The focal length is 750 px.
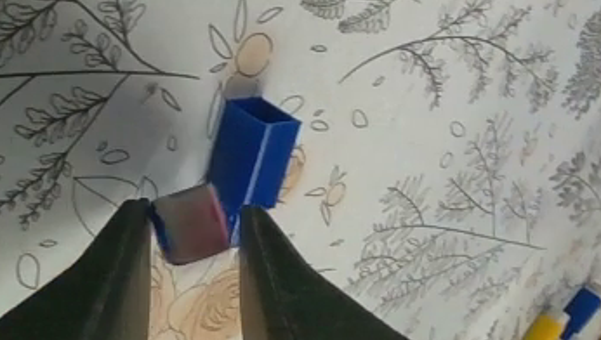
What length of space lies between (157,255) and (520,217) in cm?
20.1

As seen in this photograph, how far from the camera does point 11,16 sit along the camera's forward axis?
115mm

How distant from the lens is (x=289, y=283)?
0.10 m

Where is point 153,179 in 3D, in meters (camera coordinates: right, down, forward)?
(-0.032, 0.002, 0.157)

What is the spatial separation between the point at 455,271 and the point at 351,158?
0.380ft

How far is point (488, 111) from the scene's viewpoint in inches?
10.14

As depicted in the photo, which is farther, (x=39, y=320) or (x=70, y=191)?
(x=70, y=191)

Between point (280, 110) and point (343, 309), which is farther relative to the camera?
point (280, 110)

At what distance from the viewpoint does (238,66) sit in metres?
0.16

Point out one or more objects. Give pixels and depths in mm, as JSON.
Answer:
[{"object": "small blue pen cap", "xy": [252, 148], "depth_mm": 160}]

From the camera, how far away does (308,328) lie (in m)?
0.09

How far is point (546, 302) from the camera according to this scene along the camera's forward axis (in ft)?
1.38

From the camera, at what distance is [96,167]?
0.14 m

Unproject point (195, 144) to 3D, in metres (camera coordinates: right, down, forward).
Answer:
(-0.023, -0.006, 0.162)

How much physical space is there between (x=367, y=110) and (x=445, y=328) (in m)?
0.16

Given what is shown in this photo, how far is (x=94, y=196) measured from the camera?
0.484ft

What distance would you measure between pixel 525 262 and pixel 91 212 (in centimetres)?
26.1

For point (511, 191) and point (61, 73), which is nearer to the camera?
point (61, 73)
